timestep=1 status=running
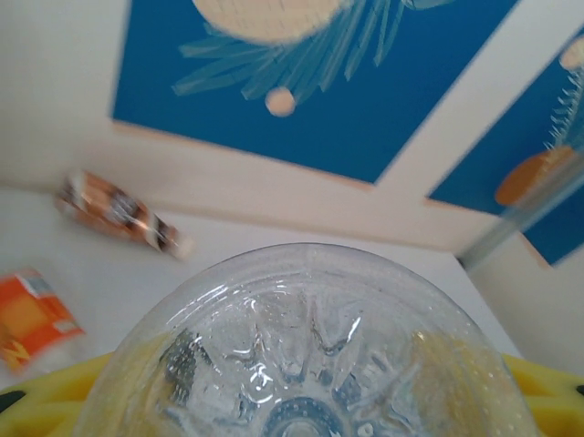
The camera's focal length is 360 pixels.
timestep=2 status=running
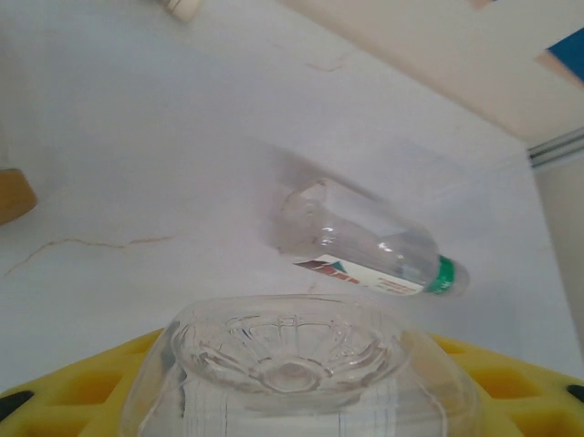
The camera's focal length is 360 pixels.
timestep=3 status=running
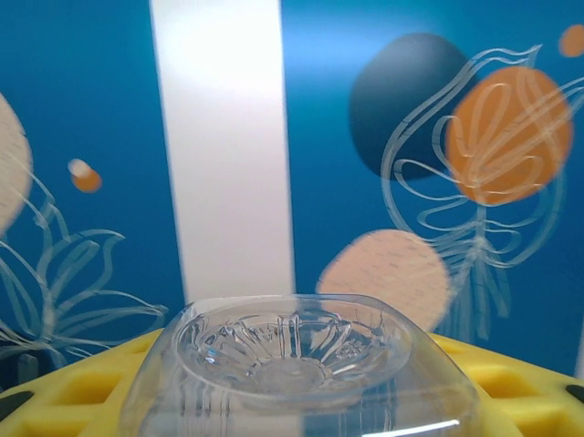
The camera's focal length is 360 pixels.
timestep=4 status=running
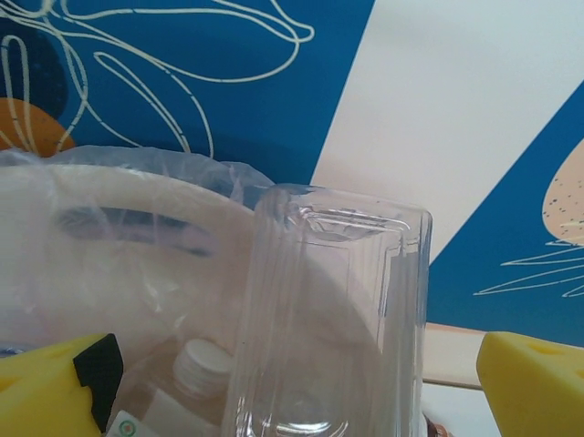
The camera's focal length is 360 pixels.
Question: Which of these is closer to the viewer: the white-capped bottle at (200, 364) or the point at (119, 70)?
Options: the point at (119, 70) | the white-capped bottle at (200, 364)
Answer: the point at (119, 70)

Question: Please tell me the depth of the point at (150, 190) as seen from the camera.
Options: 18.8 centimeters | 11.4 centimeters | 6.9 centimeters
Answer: 18.8 centimeters

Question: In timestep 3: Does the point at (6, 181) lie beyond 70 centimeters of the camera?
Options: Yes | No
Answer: No

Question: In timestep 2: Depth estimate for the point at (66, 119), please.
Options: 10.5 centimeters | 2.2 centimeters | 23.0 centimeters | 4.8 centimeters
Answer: 23.0 centimeters

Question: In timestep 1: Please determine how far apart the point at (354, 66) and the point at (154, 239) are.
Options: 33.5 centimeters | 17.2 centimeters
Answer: 33.5 centimeters

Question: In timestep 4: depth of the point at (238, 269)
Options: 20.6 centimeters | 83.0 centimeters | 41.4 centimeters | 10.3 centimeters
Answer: 20.6 centimeters

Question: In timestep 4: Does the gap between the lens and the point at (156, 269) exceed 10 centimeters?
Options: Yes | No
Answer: Yes

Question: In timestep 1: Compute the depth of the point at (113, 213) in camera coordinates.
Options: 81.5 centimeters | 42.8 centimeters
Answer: 42.8 centimeters

